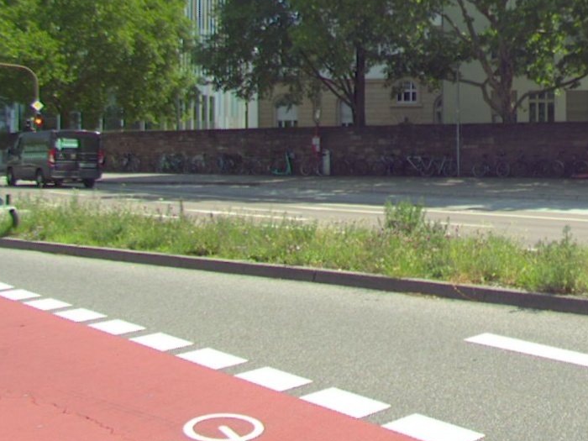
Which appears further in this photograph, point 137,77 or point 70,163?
point 137,77

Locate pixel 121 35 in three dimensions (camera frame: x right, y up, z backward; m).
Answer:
(-10.04, 10.82, -52.83)

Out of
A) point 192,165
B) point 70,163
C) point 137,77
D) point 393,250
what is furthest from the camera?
point 137,77

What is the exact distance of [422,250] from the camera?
9480 mm

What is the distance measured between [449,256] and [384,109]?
51.2 meters

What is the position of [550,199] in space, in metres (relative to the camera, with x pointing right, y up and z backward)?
(7.31, 0.50, -23.35)

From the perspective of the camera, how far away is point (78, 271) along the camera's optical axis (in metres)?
9.95

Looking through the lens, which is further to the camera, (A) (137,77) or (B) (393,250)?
(A) (137,77)

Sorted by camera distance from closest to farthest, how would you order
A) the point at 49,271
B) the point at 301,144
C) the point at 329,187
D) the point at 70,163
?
the point at 49,271, the point at 329,187, the point at 70,163, the point at 301,144

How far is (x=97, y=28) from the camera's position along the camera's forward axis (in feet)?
174

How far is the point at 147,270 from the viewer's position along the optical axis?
9.97 metres

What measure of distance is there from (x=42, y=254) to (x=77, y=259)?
80 cm

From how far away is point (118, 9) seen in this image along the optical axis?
5225 cm

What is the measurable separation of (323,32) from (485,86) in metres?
8.37

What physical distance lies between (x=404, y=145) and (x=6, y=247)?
2579 centimetres

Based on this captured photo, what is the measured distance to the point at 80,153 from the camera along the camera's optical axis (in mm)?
35087

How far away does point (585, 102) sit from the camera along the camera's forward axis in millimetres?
41894

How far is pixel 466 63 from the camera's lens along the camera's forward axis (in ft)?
127

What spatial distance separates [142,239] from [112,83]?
51.2 meters

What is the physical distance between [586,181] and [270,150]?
16911 mm

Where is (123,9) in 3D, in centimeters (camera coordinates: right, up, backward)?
(-993, 1235, -5273)

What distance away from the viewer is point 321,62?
124ft

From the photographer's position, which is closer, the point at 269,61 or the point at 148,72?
the point at 269,61
